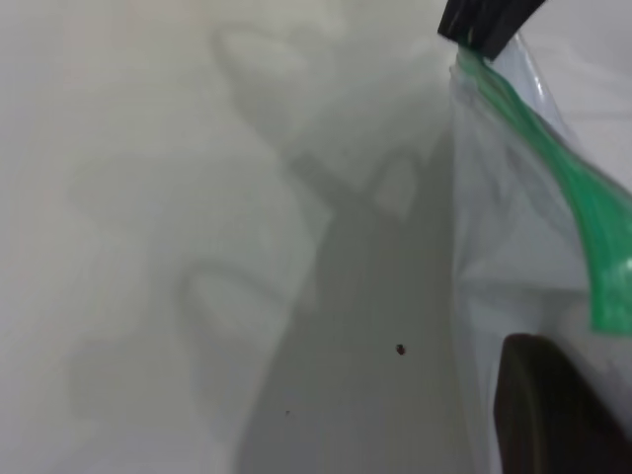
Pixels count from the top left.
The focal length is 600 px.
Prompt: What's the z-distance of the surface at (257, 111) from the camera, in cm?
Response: About 31.6 cm.

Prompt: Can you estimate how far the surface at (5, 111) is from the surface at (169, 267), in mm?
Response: It comes to 103 mm.

